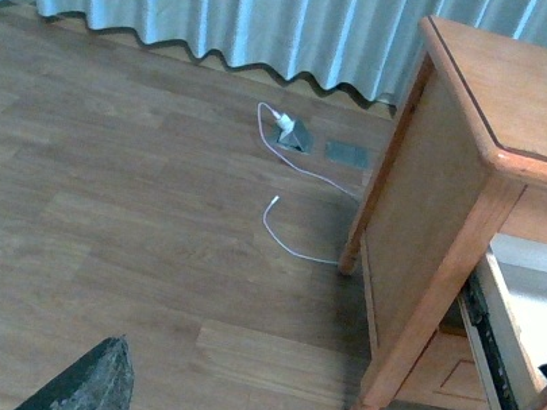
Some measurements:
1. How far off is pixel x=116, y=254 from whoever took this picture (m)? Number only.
1.034
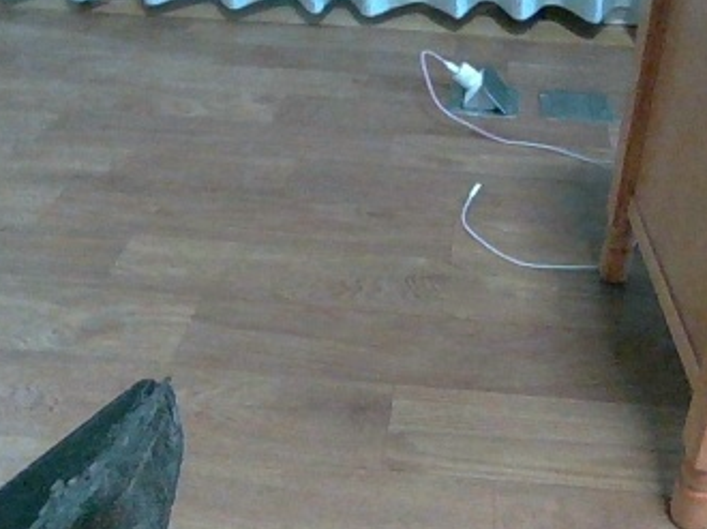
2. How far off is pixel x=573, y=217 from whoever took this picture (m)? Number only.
1.114
